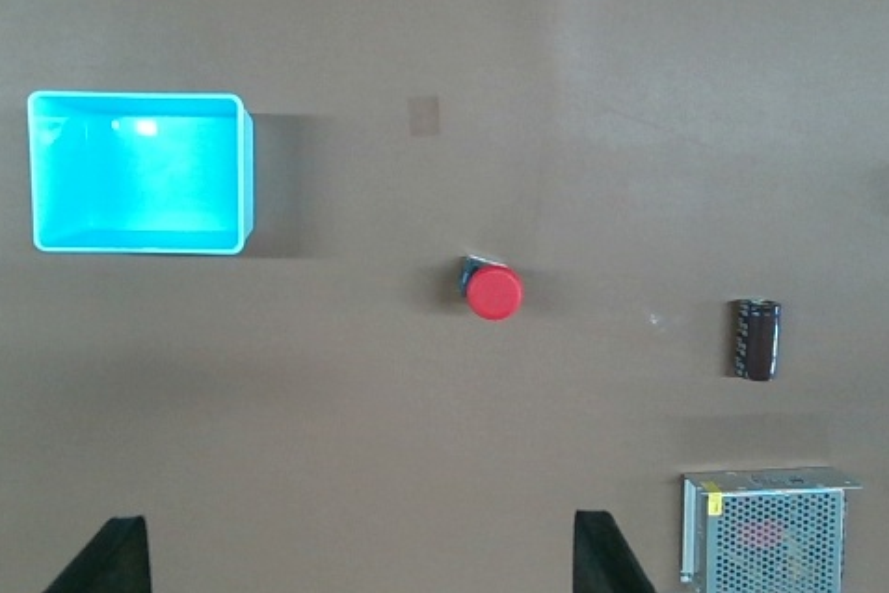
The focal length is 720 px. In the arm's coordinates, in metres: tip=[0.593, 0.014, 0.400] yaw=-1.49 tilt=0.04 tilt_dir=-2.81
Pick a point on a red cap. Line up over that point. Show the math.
Red cap: pixel (493, 287)
Where the gripper would land: (393, 272)
Offset right in the picture ≈ 0.070 m
Offset up in the picture ≈ -0.002 m
Picture right, in the arm's axes = (cos(yaw), sin(yaw)) = (cos(-1.49), sin(-1.49)) = (0.081, -0.997)
Picture up, in the arm's axes = (-sin(yaw), cos(yaw)) = (0.997, 0.081)
Move = offset right · picture right + offset up · picture up = 0.070 · (0.081, -0.997) + (-0.002) · (0.997, 0.081) = (0.004, -0.070) m
Target = tip + move = (0.593, 0.014) + (0.004, -0.070) = (0.597, -0.056) m
Distance to move = √(0.004² + (-0.070)²) = 0.070 m
Lined up before the move (within 0.02 m)? 0.070 ≥ 0.02, so no
